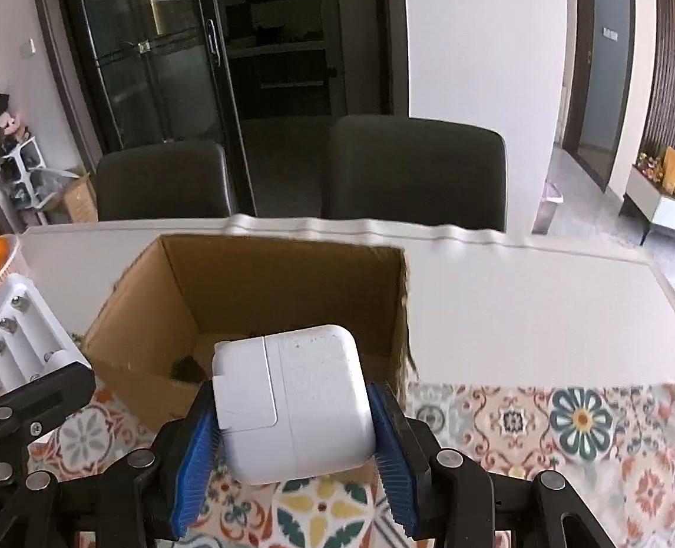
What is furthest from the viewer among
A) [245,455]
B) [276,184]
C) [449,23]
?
[276,184]

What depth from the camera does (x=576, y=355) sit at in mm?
379

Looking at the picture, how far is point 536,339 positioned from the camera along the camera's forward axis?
15.88 inches

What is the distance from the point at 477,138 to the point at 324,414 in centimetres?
71.6

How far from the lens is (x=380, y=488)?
285 millimetres

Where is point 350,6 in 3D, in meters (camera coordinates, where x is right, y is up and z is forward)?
(0.089, 1.073, 1.169)

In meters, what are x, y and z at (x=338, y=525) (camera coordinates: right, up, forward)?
(0.008, -0.215, 0.258)

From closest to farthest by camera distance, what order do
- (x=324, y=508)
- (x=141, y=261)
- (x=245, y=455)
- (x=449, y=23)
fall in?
(x=245, y=455), (x=324, y=508), (x=141, y=261), (x=449, y=23)

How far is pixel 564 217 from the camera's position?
6.543ft

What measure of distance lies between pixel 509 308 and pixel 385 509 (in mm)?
302

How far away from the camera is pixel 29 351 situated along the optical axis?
11.9 centimetres

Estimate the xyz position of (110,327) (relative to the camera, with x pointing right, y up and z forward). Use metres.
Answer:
(-0.187, -0.043, 0.256)

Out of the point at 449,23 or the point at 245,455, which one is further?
the point at 449,23

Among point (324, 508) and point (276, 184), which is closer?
point (324, 508)

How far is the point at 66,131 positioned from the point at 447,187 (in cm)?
182.2

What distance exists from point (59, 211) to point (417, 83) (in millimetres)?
1814

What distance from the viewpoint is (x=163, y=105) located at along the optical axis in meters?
1.43

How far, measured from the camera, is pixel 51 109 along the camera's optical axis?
50.55 inches

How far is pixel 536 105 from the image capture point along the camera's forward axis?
1.13 m

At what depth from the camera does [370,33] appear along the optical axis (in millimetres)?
1233

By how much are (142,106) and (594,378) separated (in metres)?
1.88

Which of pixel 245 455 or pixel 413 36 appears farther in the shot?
pixel 413 36

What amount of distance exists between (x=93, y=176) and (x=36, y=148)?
423 millimetres
